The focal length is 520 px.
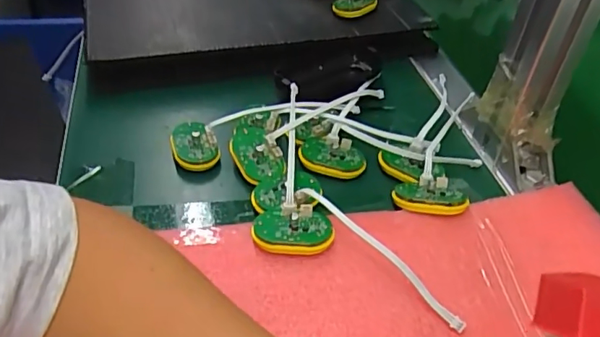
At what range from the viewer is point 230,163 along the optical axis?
42.7cm

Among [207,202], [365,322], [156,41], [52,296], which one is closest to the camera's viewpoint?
[52,296]

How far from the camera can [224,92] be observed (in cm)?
50.6

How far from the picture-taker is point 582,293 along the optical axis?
0.142 meters

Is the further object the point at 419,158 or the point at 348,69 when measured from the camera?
the point at 348,69

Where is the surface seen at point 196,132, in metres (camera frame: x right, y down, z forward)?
(-0.085, -0.029, 0.423)

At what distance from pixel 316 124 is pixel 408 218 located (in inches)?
4.60

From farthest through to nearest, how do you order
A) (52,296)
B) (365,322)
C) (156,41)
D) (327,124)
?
(156,41), (327,124), (365,322), (52,296)

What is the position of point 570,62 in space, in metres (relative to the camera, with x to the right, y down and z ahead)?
(0.199, -0.078, 0.380)

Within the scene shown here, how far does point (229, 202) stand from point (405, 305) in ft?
0.498

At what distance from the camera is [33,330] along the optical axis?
236mm

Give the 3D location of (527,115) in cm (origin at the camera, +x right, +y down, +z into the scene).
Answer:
(17.5, -4.1, 39.8)

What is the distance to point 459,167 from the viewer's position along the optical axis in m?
0.427

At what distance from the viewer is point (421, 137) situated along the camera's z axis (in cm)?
42.4

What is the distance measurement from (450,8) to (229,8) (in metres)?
0.338

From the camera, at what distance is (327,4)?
564 mm

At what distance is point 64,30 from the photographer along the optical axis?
868mm

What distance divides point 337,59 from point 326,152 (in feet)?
0.475

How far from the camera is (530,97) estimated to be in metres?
0.393

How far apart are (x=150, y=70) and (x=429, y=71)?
0.927 feet

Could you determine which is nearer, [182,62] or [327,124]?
[327,124]

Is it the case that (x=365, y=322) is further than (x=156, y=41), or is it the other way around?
(x=156, y=41)

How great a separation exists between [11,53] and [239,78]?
59.1 centimetres
